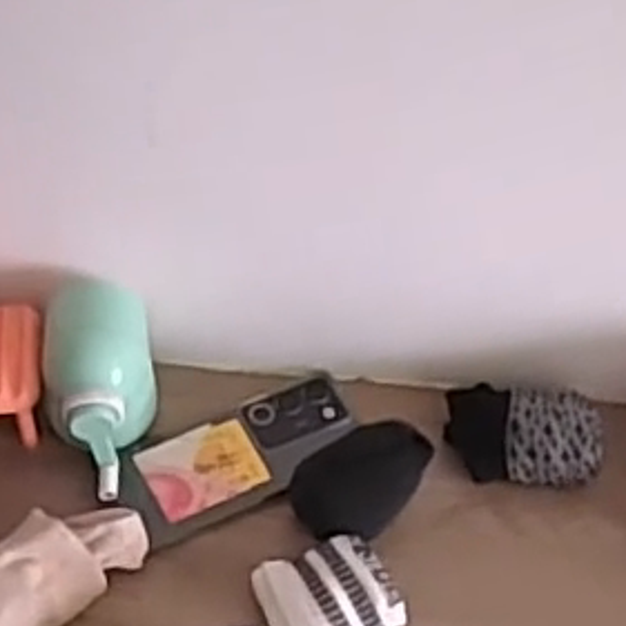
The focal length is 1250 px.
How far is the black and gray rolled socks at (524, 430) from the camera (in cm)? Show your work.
Edges: (443, 430), (604, 442)
True size ≈ 10.2 cm
Size in pixels = √((604 - 443)² + (442 - 430)²) = 161 px
Depth = focal length · true size / size in pixels = 1250 · 10.2 / 161 = 79.2 cm
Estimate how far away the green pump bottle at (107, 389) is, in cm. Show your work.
Edges: (91, 277), (110, 502)
True size ≈ 13.8 cm
Size in pixels = √((110 - 91)² + (502 - 277)²) = 226 px
Depth = focal length · true size / size in pixels = 1250 · 13.8 / 226 = 76.3 cm
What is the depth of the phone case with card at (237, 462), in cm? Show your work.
Edges: (120, 505), (346, 406)
True size ≈ 15.4 cm
Size in pixels = √((346 - 120)² + (505 - 406)²) = 247 px
Depth = focal length · true size / size in pixels = 1250 · 15.4 / 247 = 77.9 cm
